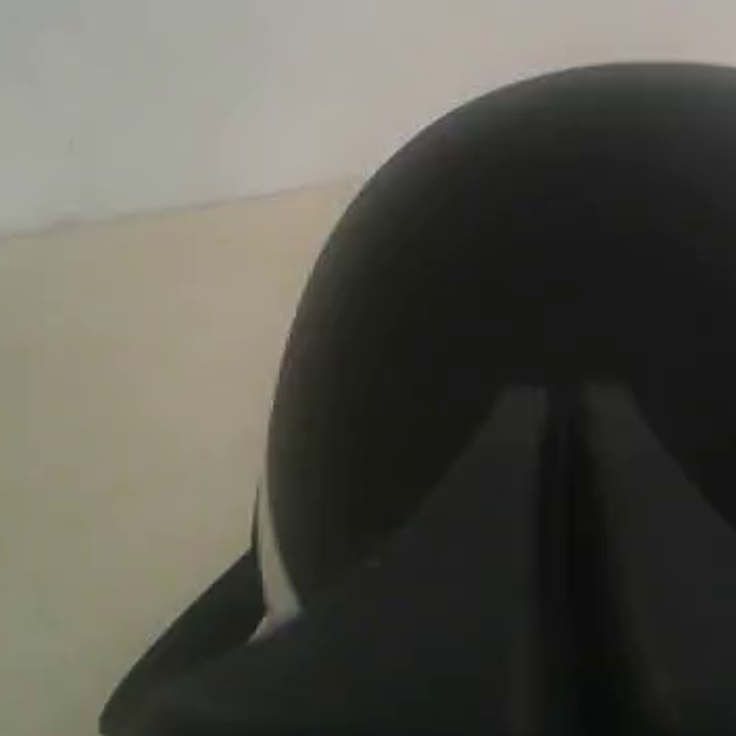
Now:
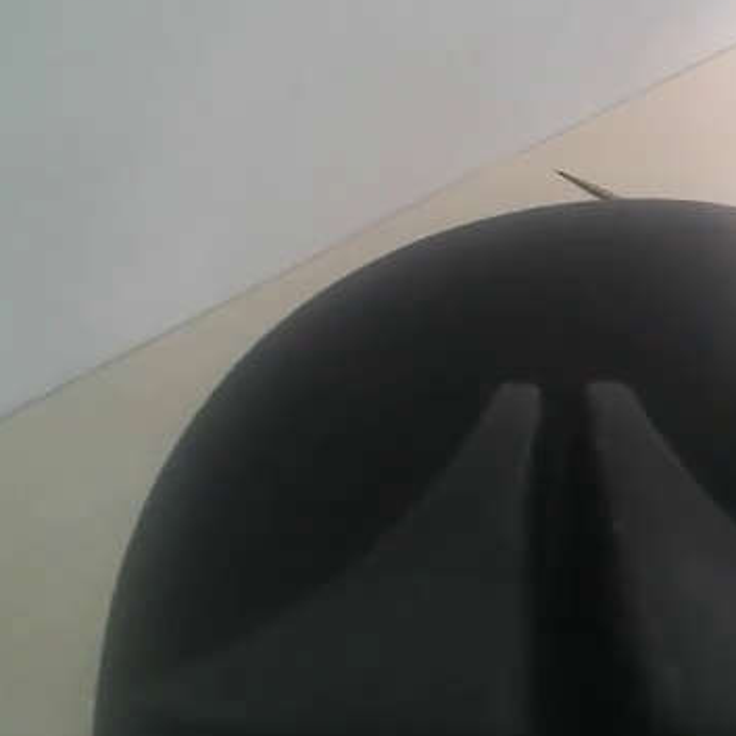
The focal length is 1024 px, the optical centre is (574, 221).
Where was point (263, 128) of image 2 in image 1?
[399, 48]
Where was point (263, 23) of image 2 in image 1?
out of view
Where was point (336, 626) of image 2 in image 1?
on the gripper
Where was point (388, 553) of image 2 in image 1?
on the gripper
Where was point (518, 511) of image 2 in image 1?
on the gripper
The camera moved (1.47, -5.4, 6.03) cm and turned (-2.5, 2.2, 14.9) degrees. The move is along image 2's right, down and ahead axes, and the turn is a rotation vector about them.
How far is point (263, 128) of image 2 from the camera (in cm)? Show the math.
In image 1: (399, 48)
Lens distortion: small
With the camera's turn undone = (399, 48) rotated by (2.5, -2.2, -14.9) degrees = (312, 58)
Shift in y = 58 - 128 = -70 px
Pixels from centre = 58 - 221 = -163 px
Depth = (focal length * move down - pixels from centre * move ahead) / shift = (1024 * (-5.4) - (-163) * 6.03) / (-70) = (-5529.6 - (-982.89)) / (-70) = -4546.71 / (-70) = 65.0 cm
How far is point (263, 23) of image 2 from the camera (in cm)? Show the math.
In image 1: out of view, so can't triangulate
Depth by eye: about 59.9 cm
